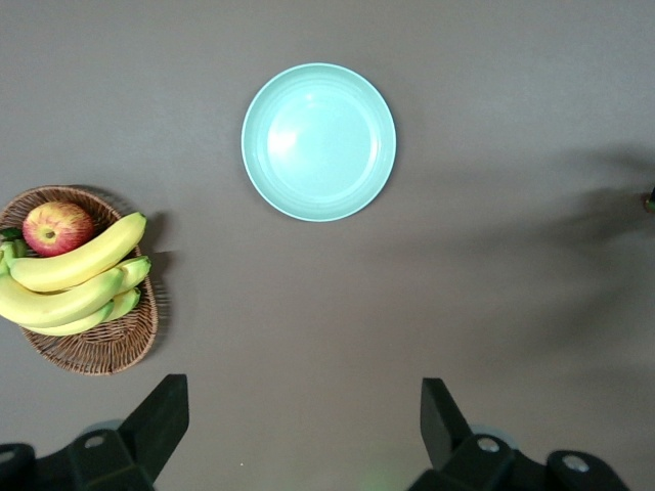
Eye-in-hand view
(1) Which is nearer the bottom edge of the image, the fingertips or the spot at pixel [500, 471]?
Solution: The spot at pixel [500, 471]
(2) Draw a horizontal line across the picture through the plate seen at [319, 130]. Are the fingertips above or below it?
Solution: Below
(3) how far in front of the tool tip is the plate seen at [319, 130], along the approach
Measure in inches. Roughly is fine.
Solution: Around 15 inches
